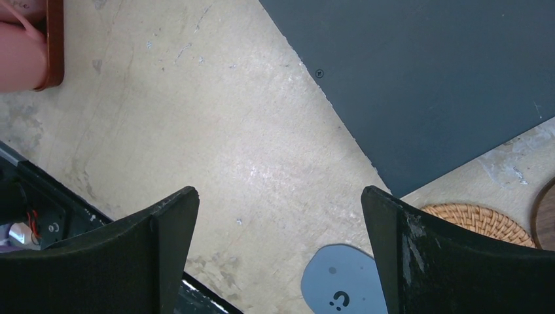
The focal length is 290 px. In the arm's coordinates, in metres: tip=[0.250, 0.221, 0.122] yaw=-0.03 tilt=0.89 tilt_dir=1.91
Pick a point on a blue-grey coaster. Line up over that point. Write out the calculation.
Blue-grey coaster: at (340, 281)
Spot straight below the gripper: (331, 169)
Offset right in the picture ≈ 0.008 m
Offset up in the picture ≈ -0.104 m
Picture right, in the arm's axes = (cos(yaw), sin(yaw)) = (cos(-0.03), sin(-0.03)) = (1.000, -0.030)
Picture up, in the arm's axes = (-sin(yaw), cos(yaw)) = (0.030, 1.000)
Move = offset right · picture right + offset up · picture up = 0.008 · (1.000, -0.030) + (-0.104) · (0.030, 1.000) = (0.005, -0.104) m
New position = tip + move = (0.250, 0.221) + (0.005, -0.104) = (0.255, 0.117) m
Distance to move = √(0.005² + (-0.104)²) = 0.104 m
Lined up before moving (within 0.02 m)? 0.104 ≥ 0.02, so no
